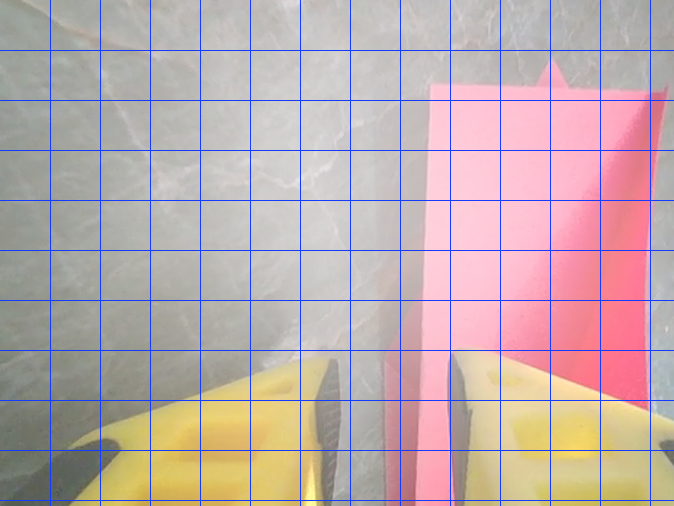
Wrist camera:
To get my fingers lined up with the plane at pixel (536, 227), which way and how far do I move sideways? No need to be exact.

Best guess: 32 millimeters to the right.

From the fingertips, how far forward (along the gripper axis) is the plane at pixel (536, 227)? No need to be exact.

About 40 millimeters along the axis.

